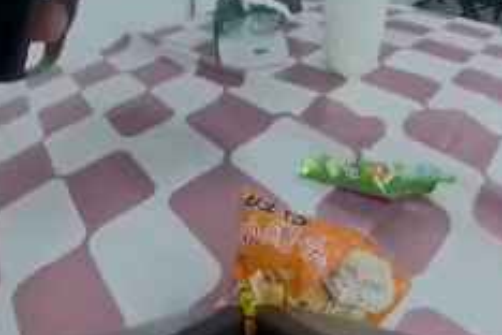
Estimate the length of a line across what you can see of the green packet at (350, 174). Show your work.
Real size ≈ 10.0 cm
Opposite edges: (297, 167), (437, 187)
Size in the image = √((437 - 297)² + (187 - 167)²) = 141 px
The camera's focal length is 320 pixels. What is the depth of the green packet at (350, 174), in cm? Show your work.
Distance = focal length · real size / size in the image = 320 · 10.0 / 141 = 22.7 cm
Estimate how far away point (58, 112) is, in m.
0.367
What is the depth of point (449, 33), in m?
0.482
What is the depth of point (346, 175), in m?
0.222
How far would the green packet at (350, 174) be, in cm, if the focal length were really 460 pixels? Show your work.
Distance = focal length · real size / size in the image = 460 · 10.0 / 141 = 32.6 cm
